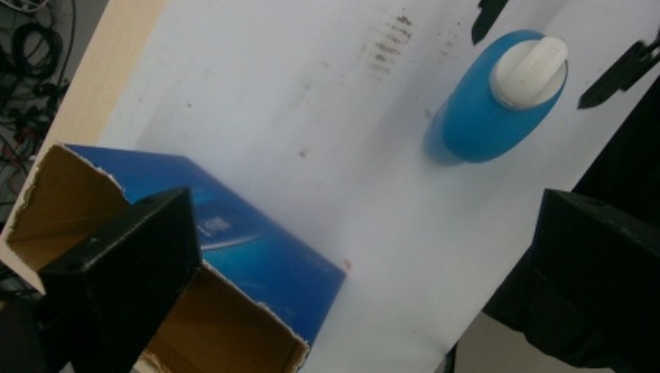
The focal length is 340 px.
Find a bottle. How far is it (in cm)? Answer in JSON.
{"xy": [500, 103], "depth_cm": 18.3}
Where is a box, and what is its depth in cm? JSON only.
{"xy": [242, 325], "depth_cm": 37.3}
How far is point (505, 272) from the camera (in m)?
0.357
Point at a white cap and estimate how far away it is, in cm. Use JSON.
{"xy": [530, 70], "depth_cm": 16.5}
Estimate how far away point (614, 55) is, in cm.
32.5
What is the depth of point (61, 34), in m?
1.189
